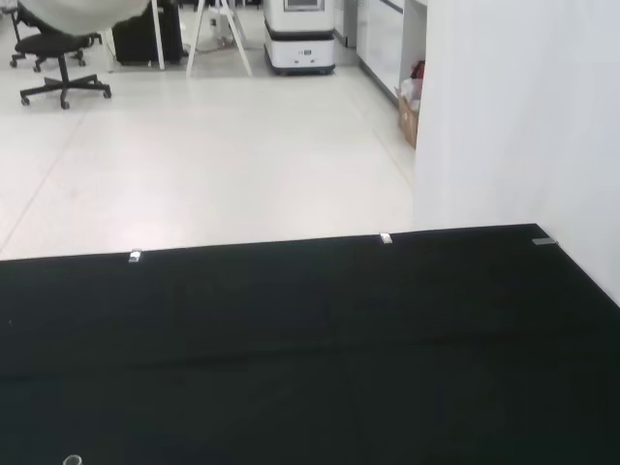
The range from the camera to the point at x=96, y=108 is 403.5 cm.
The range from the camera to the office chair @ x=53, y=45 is 382.0 cm.
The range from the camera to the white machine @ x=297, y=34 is 459.3 cm.
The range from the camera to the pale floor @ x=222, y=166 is 321.2 cm.
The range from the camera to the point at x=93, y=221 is 264.7 cm.
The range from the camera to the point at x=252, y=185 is 301.1 cm.
